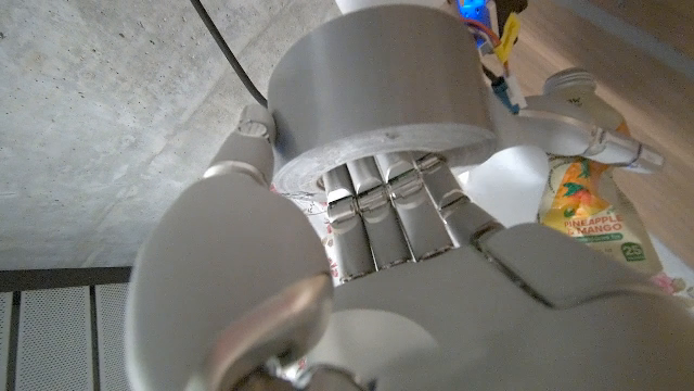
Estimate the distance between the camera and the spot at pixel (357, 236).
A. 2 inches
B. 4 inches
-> B
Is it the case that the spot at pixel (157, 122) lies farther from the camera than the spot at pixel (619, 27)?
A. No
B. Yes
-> B
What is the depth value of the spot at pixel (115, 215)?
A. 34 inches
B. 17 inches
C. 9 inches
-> A
